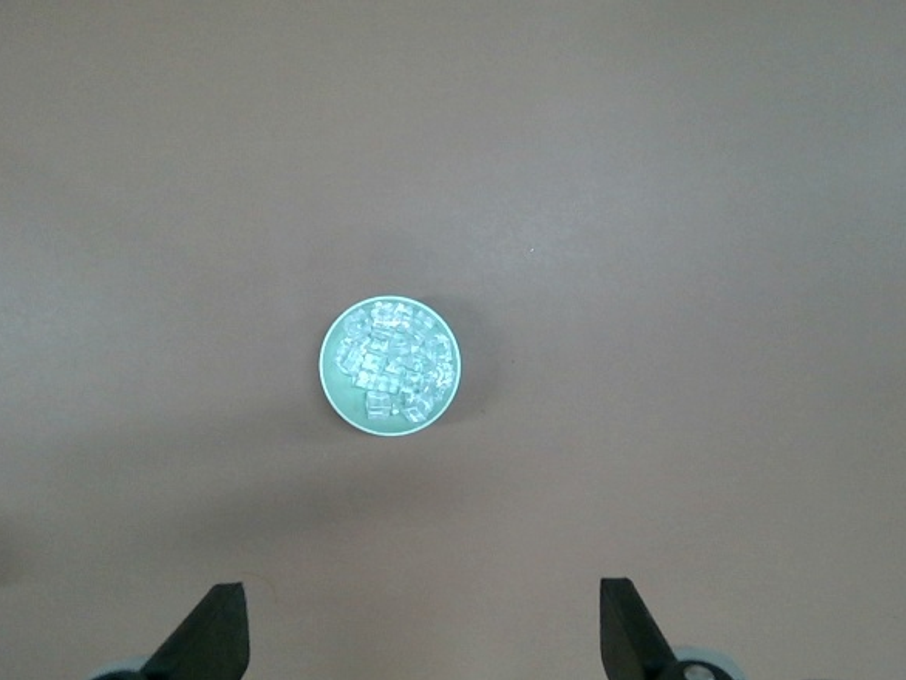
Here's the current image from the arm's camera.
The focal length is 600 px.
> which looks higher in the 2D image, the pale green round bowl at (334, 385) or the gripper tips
The pale green round bowl at (334, 385).
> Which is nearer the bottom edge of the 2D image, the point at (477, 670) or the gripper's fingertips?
The point at (477, 670).
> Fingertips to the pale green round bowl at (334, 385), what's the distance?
0.438 m.
